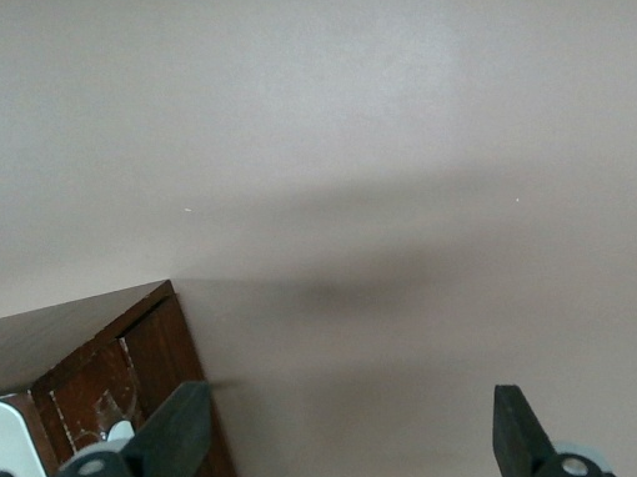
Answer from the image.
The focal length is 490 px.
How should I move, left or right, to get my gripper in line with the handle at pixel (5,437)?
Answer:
Left
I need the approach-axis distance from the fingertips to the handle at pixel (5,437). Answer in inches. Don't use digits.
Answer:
Four inches
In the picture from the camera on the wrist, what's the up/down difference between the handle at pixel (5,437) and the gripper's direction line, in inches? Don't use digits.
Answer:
Down by four inches
